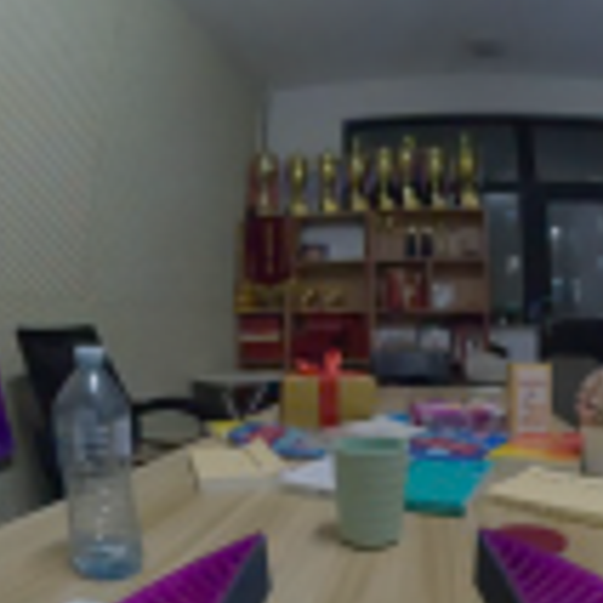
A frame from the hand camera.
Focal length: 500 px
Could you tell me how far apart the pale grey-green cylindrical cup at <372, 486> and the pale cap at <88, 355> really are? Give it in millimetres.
My estimate is 299 mm.

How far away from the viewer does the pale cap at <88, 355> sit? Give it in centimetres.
Estimated at 41.8 cm.

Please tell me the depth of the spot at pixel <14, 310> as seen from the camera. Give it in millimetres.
The spot at pixel <14, 310> sits about 1763 mm away.

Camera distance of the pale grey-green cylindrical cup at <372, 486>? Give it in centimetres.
46.4 cm from the camera.

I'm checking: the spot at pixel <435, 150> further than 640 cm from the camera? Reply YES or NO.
NO

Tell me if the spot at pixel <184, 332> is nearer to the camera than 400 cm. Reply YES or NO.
YES

